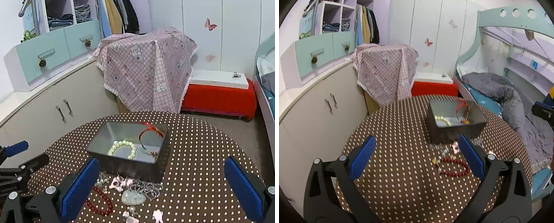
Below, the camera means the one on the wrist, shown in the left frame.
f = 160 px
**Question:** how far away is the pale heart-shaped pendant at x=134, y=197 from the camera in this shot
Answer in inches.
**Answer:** 9.7 in.

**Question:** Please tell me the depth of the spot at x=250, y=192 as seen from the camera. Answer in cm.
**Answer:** 5.7 cm.

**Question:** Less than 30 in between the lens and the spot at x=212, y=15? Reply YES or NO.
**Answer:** NO.

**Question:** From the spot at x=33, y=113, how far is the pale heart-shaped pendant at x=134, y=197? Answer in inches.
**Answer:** 29.0 in.

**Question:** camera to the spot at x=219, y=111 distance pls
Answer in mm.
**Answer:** 1335 mm.

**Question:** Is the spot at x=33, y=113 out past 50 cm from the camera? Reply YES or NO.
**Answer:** YES.

